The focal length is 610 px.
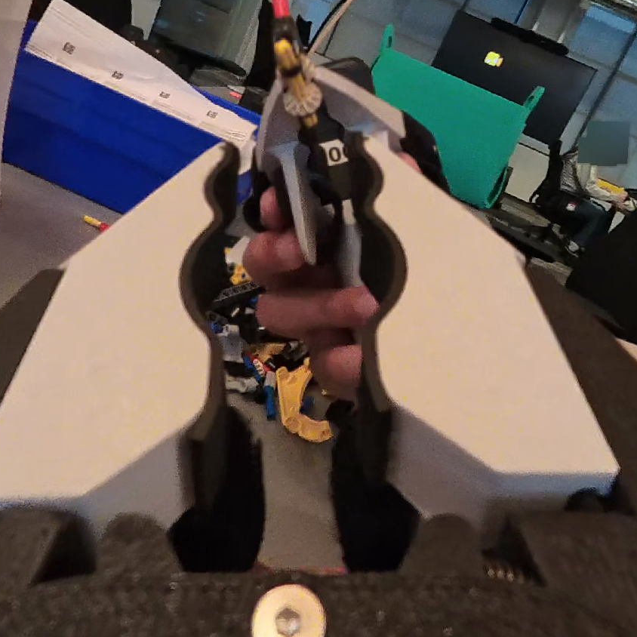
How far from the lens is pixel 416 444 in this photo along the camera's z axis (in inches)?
2.91

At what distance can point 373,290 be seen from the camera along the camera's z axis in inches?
4.40

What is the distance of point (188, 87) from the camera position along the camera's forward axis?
0.640 meters

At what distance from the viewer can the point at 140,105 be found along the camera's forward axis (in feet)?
1.558

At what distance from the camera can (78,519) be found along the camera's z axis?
0.067m

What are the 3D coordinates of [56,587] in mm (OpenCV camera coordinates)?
(-23, 22, 57)

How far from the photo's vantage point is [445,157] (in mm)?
1403

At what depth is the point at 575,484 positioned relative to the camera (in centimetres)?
7.0

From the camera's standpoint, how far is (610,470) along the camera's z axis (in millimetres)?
71

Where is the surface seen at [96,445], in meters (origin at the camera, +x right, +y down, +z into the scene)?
(-0.025, 0.013, 0.071)

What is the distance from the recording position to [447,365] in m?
0.081

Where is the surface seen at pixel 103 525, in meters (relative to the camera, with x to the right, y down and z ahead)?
(-0.023, 0.020, 0.068)
